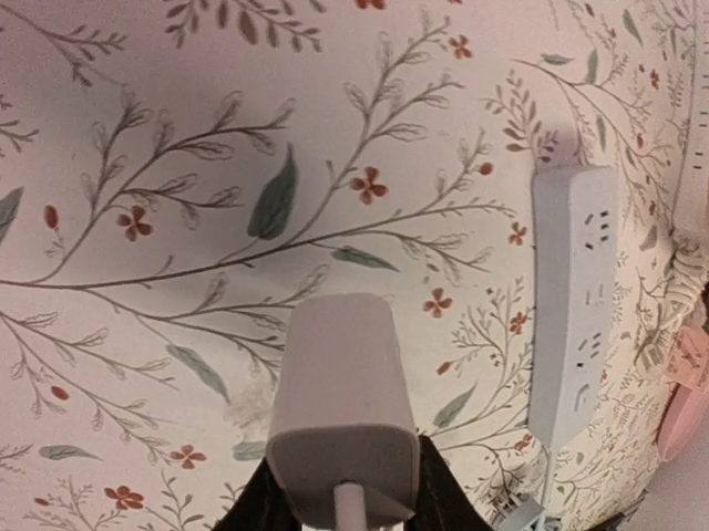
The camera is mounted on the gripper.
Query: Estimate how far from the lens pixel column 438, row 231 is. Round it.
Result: 16 cm
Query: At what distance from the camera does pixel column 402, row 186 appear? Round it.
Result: 15 cm
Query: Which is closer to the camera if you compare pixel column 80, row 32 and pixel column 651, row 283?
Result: Pixel column 80, row 32
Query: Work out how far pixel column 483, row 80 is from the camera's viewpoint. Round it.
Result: 15 cm
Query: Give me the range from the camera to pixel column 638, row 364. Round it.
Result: 26 cm
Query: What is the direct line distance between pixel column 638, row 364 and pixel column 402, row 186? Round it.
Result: 29 cm
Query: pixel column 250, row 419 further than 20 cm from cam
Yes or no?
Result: No
